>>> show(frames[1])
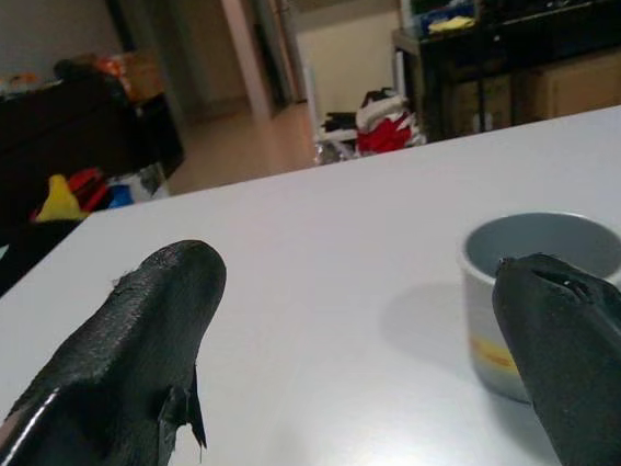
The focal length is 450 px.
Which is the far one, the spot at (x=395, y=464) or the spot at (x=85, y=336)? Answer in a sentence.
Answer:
Checking the spot at (x=395, y=464) against the spot at (x=85, y=336), the farther from the camera turns out to be the spot at (x=395, y=464).
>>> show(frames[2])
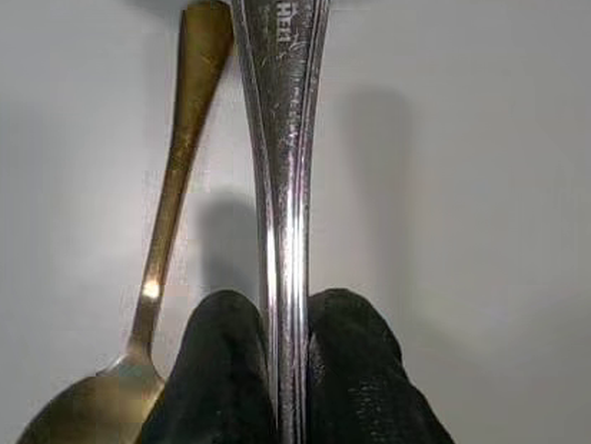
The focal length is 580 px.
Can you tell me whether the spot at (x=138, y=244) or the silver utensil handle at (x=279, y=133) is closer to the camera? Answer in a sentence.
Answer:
Of the spot at (x=138, y=244) and the silver utensil handle at (x=279, y=133), nearest the camera position is the silver utensil handle at (x=279, y=133).
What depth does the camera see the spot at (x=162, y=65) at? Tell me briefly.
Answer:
The depth of the spot at (x=162, y=65) is 17.3 centimeters.
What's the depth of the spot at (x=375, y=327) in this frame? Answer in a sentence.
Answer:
Relative to the camera, the spot at (x=375, y=327) sits at a depth of 8.4 centimeters.
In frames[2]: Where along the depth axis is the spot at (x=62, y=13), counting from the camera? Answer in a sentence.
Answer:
The range from the camera to the spot at (x=62, y=13) is 17.3 centimeters.
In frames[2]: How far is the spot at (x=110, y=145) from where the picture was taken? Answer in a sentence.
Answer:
Measured from the camera, the spot at (x=110, y=145) is 15.6 centimeters away.
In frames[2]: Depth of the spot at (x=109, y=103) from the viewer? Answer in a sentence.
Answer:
Along the camera's viewing axis, the spot at (x=109, y=103) is 16.2 centimeters out.
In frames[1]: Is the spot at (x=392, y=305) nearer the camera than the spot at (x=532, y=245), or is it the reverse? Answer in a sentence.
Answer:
Between the spot at (x=392, y=305) and the spot at (x=532, y=245), the lens is nearest to the spot at (x=532, y=245).
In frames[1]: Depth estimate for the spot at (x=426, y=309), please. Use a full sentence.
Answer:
The distance from the camera to the spot at (x=426, y=309) comes out to 33.5 centimeters.
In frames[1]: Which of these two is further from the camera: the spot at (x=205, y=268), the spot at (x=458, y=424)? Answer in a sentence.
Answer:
Seen from the camera, of the spot at (x=205, y=268) and the spot at (x=458, y=424) the further one is the spot at (x=458, y=424).
